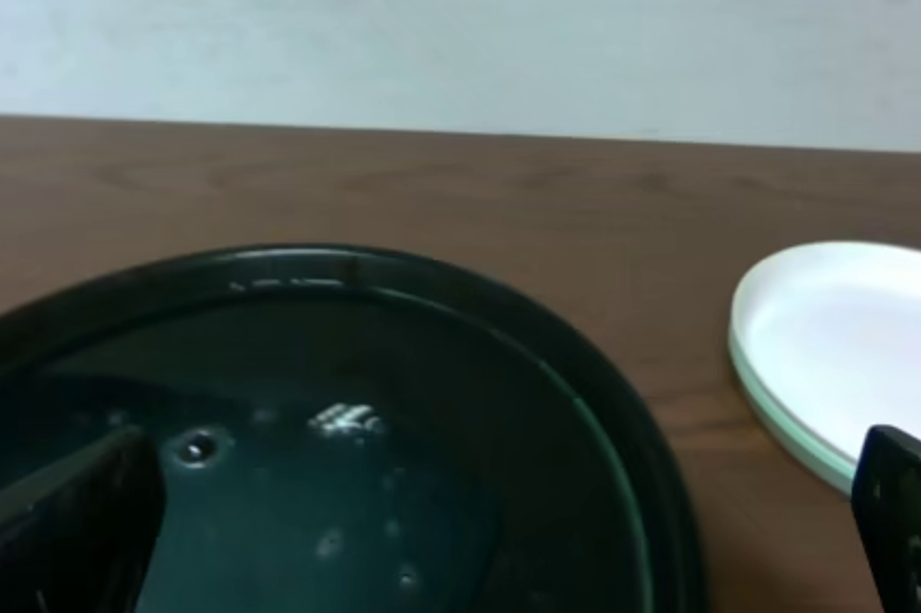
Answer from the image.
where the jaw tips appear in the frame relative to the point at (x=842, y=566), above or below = above
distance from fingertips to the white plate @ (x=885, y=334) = 351 mm
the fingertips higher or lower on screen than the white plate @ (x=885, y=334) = lower
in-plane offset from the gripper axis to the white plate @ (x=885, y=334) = 207 mm to the right and 135 mm down
